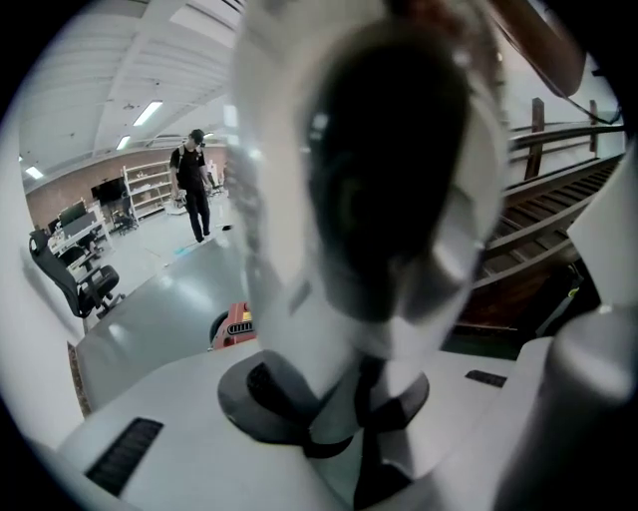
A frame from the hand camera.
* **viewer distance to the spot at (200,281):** 98.0 centimeters
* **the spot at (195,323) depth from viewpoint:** 70.0 centimeters
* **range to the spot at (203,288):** 92.8 centimeters
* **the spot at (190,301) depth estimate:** 81.8 centimeters
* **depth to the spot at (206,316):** 75.5 centimeters
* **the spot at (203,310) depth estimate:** 78.2 centimeters
